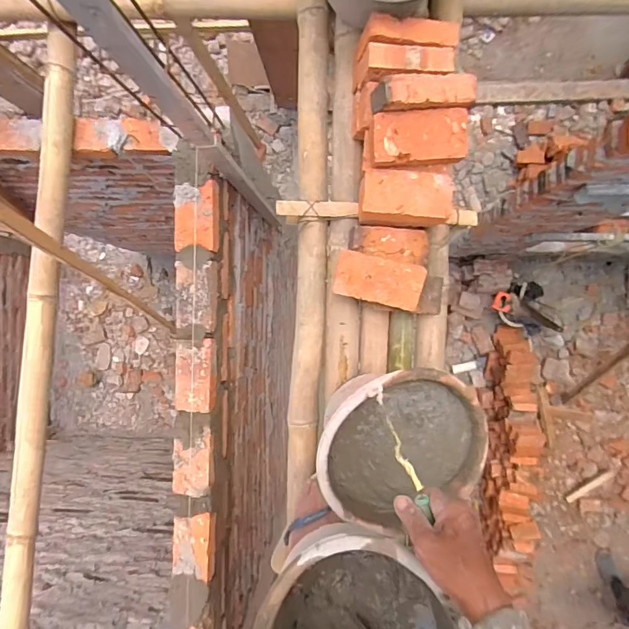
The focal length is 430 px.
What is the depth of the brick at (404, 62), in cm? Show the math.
Opposite edges: (353, 73), (455, 52)
Physical size ≈ 18.7 cm
Apparent size = √((455 - 353)² + (73 - 52)²) = 104 px
Depth = focal length · physical size / apparent size = 430 · 18.7 / 104 = 77.3 cm
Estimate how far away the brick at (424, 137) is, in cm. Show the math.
Opposite edges: (369, 140), (468, 134)
Physical size ≈ 16.9 cm
Apparent size = √((468 - 369)² + (140 - 134)²) = 99 px
Depth = focal length · physical size / apparent size = 430 · 16.9 / 99 = 73.4 cm
